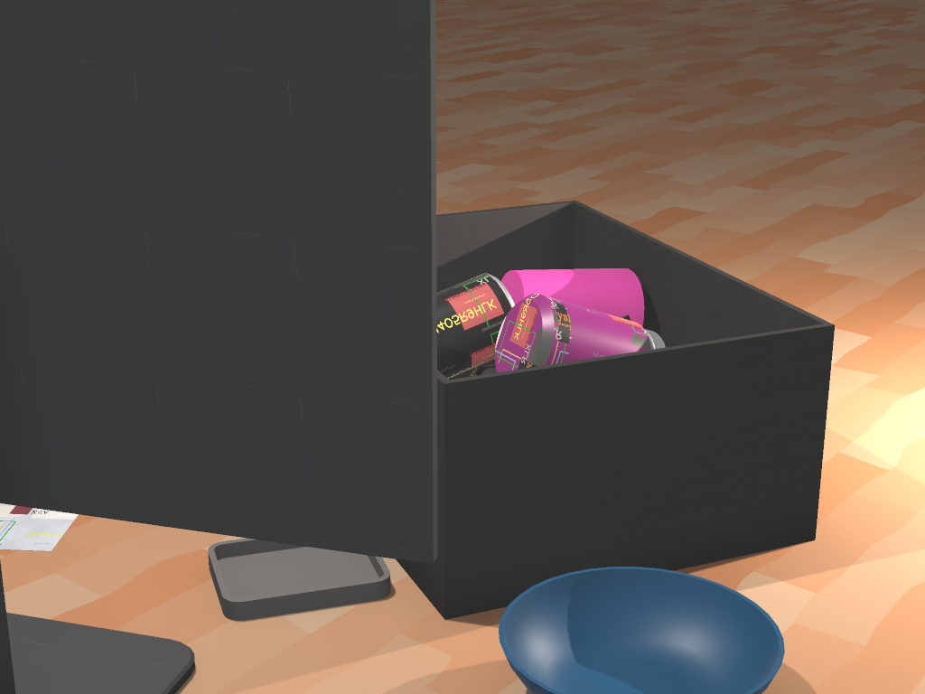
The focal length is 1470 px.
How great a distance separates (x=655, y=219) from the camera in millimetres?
1997

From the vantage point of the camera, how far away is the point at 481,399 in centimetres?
94.4

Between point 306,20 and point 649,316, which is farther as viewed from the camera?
point 649,316

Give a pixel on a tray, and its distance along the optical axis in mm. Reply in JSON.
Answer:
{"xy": [291, 578], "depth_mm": 1034}

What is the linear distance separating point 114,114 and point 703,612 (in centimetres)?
48.4

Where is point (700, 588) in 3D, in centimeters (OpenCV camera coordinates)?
(15.4, 15.6, 94.9)

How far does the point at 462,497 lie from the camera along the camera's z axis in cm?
96.2

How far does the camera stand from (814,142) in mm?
2486

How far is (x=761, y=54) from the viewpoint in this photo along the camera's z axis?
11.300 ft

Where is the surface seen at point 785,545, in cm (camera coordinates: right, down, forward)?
(24.0, 14.7, 108.7)

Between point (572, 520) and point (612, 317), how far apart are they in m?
0.18

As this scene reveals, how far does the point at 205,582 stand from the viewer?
103.5 cm

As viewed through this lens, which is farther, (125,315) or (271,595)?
(271,595)

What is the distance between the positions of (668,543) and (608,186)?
3.929ft

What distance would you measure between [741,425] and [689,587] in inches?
5.51

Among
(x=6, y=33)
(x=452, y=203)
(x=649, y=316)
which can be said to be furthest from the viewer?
(x=452, y=203)

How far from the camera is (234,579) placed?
1032 millimetres

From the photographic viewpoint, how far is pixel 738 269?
1.77 meters
